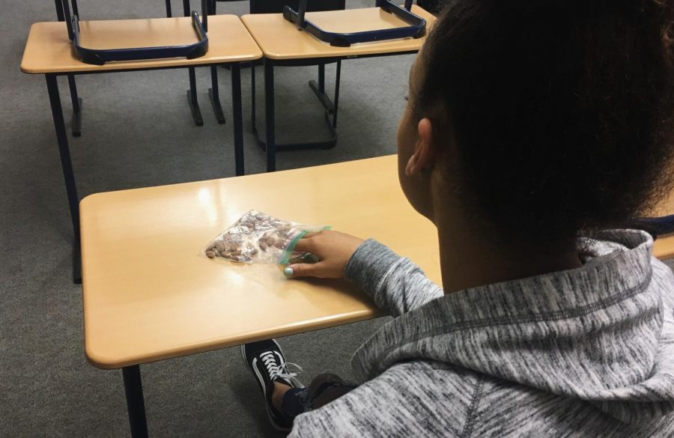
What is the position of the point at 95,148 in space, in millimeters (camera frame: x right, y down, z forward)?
(-1168, -341, 2773)

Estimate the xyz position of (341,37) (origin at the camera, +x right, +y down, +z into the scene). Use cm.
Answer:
(1, -64, 201)

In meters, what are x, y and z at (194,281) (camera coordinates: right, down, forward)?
(-0.26, 0.11, 1.03)

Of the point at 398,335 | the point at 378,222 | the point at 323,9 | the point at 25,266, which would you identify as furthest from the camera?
the point at 323,9

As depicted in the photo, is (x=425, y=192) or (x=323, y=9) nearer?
(x=425, y=192)

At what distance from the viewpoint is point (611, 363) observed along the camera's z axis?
545mm

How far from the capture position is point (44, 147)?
2.73 m

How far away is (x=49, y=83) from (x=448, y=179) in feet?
5.43

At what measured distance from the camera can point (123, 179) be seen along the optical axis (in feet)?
8.41

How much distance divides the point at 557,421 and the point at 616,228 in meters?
0.24

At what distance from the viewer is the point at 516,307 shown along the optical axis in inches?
22.1

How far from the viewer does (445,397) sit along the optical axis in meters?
0.56

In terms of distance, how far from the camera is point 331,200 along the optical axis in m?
1.28

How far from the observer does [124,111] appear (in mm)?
3109

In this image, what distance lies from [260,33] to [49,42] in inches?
27.9

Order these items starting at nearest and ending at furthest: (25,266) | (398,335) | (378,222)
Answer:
(398,335) → (378,222) → (25,266)

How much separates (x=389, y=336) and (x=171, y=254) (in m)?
0.56

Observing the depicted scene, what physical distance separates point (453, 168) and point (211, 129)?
8.41ft

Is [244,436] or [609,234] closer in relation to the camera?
[609,234]

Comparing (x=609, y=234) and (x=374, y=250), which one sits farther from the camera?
(x=374, y=250)

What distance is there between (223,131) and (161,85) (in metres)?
0.69

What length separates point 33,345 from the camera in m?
1.76

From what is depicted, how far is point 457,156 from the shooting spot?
59 cm
